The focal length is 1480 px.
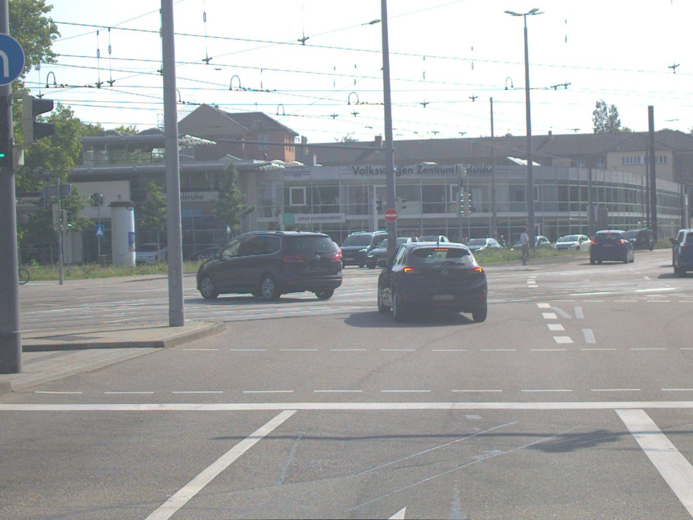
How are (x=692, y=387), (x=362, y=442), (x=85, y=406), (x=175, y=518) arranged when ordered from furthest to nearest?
(x=692, y=387) > (x=85, y=406) > (x=362, y=442) > (x=175, y=518)

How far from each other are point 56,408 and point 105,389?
6.07ft

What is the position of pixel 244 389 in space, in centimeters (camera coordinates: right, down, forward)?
(-104, 131, 1517)

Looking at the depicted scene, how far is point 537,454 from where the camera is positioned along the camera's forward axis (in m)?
10.7

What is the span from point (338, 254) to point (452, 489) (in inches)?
1067

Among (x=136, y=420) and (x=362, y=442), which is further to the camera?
(x=136, y=420)

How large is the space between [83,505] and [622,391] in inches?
301

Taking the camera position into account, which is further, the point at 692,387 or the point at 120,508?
the point at 692,387

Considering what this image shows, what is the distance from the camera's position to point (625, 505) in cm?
864

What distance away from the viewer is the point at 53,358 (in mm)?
19219

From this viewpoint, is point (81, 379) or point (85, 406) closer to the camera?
point (85, 406)

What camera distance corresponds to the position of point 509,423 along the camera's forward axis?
12.3 m

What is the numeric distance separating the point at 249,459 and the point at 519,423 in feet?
9.73

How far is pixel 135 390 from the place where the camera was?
595 inches

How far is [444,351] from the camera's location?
2058cm

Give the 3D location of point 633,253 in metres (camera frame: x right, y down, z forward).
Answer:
(13.40, -0.32, 69.27)

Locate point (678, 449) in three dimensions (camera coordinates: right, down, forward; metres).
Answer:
(2.44, 1.38, 10.92)

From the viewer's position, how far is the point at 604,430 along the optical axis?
1170 centimetres

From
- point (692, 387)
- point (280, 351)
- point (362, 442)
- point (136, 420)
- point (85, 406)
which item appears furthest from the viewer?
point (280, 351)

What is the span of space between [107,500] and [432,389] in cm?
712

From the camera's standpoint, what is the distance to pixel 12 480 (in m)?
9.32

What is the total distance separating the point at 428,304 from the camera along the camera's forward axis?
26230 millimetres

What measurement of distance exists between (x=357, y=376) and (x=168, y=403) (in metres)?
3.23
